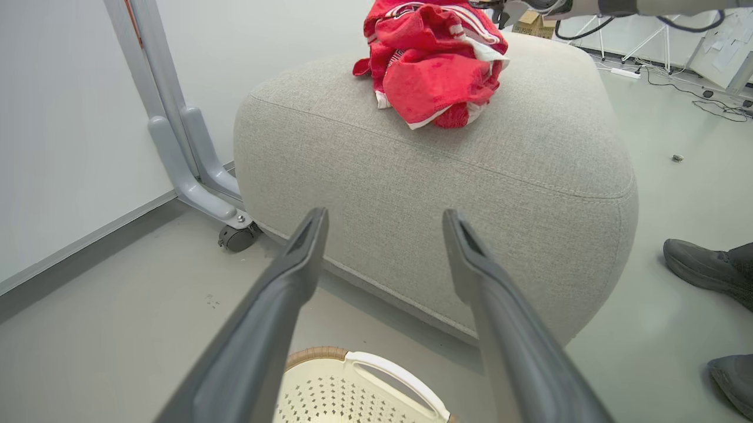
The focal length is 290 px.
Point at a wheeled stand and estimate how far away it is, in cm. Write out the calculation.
Pixel: (176, 125)
Opposite edges: (150, 135), (200, 112)
Span in pixels = sqrt((200 - 150)**2 + (135 - 112)**2) = 55 px
Actual span ~ 10.5 cm
Distance = focal length * actual span / span in pixels = 290 * 10.5 / 55 = 55.4 cm
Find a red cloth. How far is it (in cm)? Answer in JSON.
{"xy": [435, 63], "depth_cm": 28.8}
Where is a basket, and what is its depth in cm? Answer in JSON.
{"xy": [333, 392], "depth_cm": 34.2}
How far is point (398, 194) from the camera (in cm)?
32.4
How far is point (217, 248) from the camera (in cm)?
59.4
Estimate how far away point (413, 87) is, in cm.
28.8
